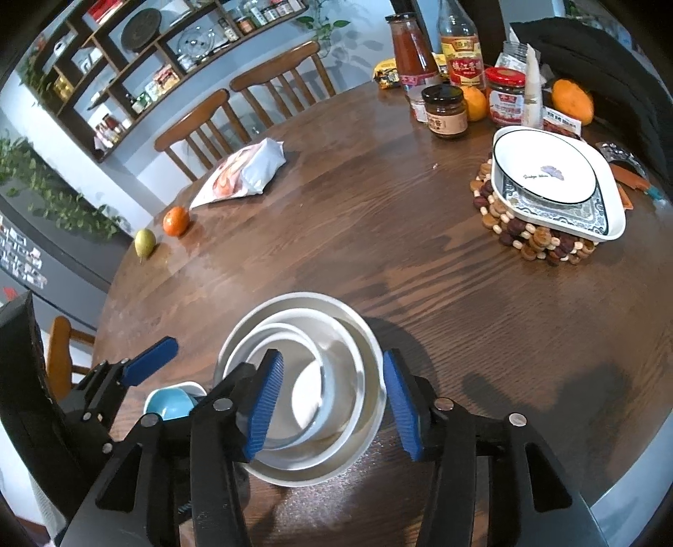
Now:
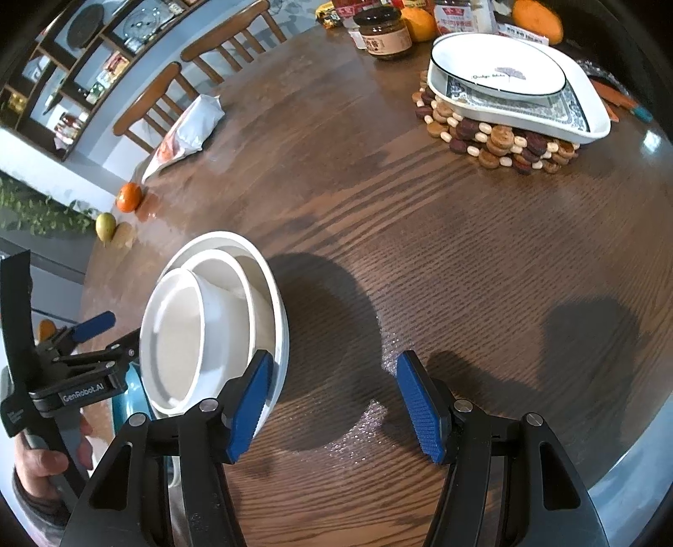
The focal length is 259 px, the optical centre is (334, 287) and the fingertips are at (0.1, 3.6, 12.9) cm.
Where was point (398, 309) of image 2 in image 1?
[454, 371]
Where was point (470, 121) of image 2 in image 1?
[519, 221]
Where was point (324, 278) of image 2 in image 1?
[395, 342]
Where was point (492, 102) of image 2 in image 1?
[537, 203]
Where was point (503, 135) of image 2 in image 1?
[543, 235]
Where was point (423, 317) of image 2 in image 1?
[472, 378]
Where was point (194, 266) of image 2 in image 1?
[290, 319]
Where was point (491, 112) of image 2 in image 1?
[536, 216]
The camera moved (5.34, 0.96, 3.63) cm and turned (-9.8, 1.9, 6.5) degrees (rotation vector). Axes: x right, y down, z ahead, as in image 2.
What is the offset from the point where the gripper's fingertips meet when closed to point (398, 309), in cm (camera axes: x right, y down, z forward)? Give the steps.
Same point in image 1: (454, 371)
Lens distortion: too large to triangulate
Depth by eye ≈ 15.2 cm
Right of the camera = (x − centre x) × depth / focal length = (398 − 334) × 15.2 / 259 = 3.8 cm
Down from the camera = (y − centre y) × depth / focal length = (309 − 287) × 15.2 / 259 = 1.3 cm
From the fingertips = (right, down, depth) − fingertips = (3.8, 1.3, 15.2) − (0.1, 3.6, 12.9) = (3.7, -2.3, 2.3) cm
Between the fingers? no
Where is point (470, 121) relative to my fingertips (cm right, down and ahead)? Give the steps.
Same point in image 1: (519, 221)
Lens distortion: too large to triangulate
Depth by eye ≈ 13.5 cm
Right of the camera ≈ 9.5 cm
Down from the camera ≈ -11.6 cm
From the fingertips = (right, down, depth) − fingertips = (9.5, -11.6, 13.5) − (0.1, 3.6, 12.9) = (9.4, -15.2, 0.6) cm
Between the fingers? no
